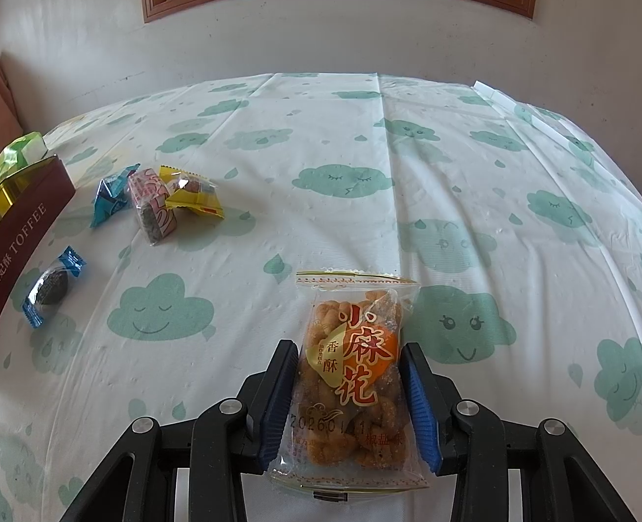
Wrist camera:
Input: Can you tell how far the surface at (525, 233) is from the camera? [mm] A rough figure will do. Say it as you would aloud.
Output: One hundred seventy-four millimetres.
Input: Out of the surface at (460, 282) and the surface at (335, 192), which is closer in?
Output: The surface at (460, 282).
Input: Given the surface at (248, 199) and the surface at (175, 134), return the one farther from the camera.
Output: The surface at (175, 134).
